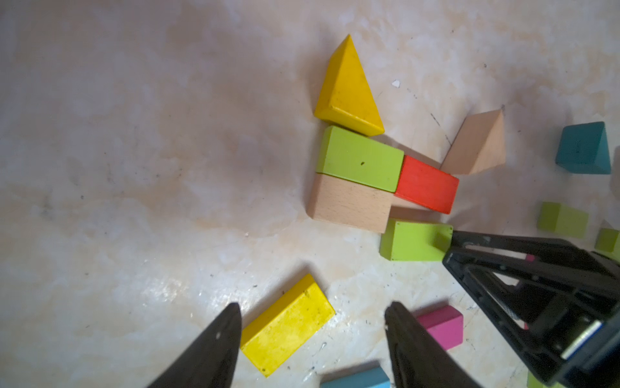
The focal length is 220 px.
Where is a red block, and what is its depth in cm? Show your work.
Position in the image: (427, 186)
Edges: (420, 204), (433, 167)
Span in pixels = sqrt((433 - 420)^2 + (204 - 167)^2) = 39 px
Real span: about 2.9 cm
Depth = focal length * real span / span in pixels = 220 * 2.9 / 39 = 16.4 cm
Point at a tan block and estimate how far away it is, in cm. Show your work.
Position in the image: (345, 202)
Edges: (344, 224), (355, 183)
Span in pixels = sqrt((355 - 344)^2 + (224 - 183)^2) = 42 px
Real span: about 2.8 cm
Depth = focal length * real span / span in pixels = 220 * 2.8 / 42 = 14.7 cm
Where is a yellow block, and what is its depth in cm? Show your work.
Position in the image: (289, 322)
Edges: (270, 306), (303, 343)
Span in pixels = sqrt((303 - 270)^2 + (343 - 306)^2) = 50 px
Real span: about 3.3 cm
Depth = focal length * real span / span in pixels = 220 * 3.3 / 50 = 14.5 cm
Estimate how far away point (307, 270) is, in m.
0.162
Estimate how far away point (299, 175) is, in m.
0.153
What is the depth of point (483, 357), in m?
0.239
